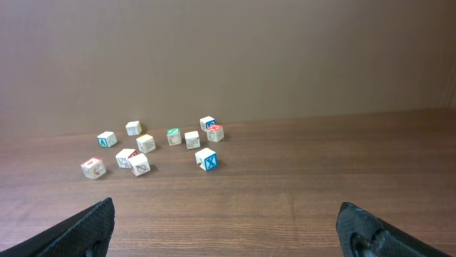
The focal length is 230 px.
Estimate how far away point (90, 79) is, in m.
0.62
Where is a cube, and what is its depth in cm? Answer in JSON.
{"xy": [125, 153], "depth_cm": 48.8}
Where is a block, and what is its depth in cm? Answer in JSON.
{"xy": [206, 155], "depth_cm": 44.6}
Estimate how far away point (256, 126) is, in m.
0.61
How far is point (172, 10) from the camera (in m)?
0.54
